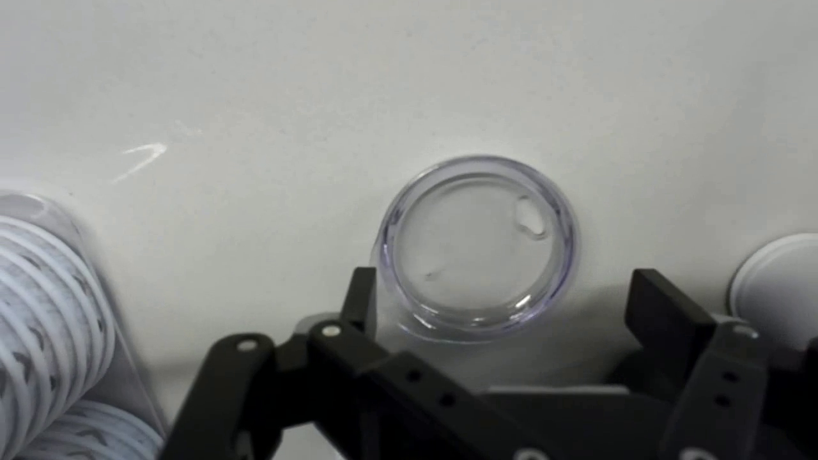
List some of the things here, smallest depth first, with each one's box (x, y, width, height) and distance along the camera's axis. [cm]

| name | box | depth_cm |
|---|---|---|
| white round lid | [729, 233, 89, 116] | 17.7 |
| clear plastic package | [0, 190, 166, 252] | 17.9 |
| clear plastic lid | [373, 156, 203, 185] | 19.4 |

